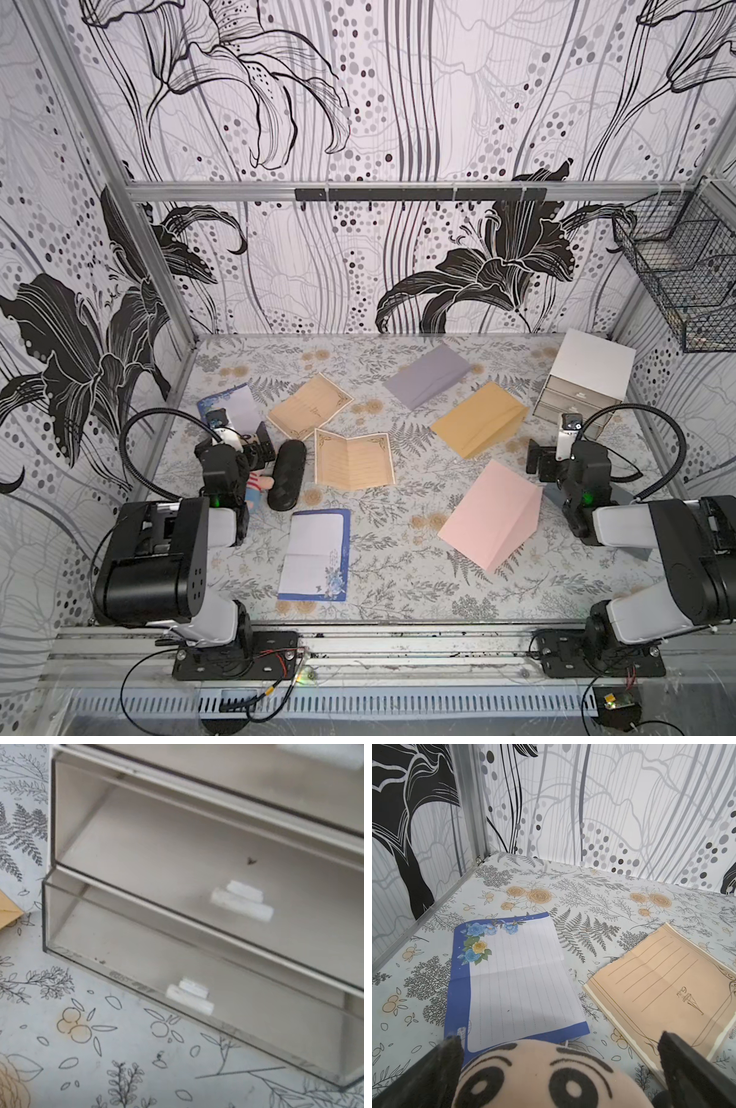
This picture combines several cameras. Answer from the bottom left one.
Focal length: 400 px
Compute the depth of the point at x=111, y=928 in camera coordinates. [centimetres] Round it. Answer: Approx. 17cm
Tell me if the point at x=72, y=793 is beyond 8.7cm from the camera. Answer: Yes
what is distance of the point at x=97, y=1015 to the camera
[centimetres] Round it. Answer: Approx. 18cm
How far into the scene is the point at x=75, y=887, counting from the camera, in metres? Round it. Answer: Approx. 0.17m
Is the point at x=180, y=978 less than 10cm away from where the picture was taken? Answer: No
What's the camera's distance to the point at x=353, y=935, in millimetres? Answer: Approx. 145mm
